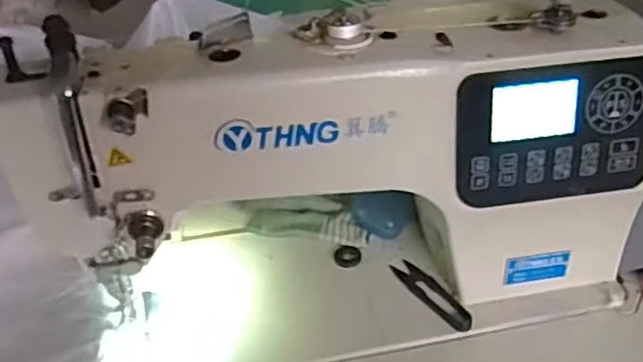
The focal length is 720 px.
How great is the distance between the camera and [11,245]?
0.640 m

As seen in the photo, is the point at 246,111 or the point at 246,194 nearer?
the point at 246,111

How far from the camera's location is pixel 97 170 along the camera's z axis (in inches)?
18.82

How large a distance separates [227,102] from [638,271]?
388 mm

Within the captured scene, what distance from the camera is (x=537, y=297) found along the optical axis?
1.977 feet

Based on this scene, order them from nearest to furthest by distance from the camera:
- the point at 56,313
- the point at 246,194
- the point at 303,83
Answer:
the point at 303,83 < the point at 246,194 < the point at 56,313

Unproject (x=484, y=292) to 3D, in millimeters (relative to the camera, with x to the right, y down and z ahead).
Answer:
(140, 95, 606)

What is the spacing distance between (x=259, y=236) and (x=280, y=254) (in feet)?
0.105

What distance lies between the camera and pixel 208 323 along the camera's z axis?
23.90 inches

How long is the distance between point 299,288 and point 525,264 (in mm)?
193

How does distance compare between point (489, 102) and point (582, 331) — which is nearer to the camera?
point (489, 102)

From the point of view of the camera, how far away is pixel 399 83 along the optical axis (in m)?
0.475

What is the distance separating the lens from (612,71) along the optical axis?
0.484 metres

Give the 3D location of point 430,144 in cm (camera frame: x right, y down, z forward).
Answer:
(7.7, -2.5, 49.7)

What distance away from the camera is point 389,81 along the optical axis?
1.552ft

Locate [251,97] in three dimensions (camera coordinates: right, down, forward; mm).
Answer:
(-45, -54, 466)

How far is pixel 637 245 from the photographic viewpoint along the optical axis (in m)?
0.611

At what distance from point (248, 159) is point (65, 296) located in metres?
0.229

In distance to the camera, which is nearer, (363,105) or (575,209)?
(363,105)

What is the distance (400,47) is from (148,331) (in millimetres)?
311

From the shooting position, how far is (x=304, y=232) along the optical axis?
2.215 feet

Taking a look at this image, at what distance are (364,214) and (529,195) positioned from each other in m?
0.196

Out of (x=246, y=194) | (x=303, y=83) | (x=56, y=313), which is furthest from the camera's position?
(x=56, y=313)
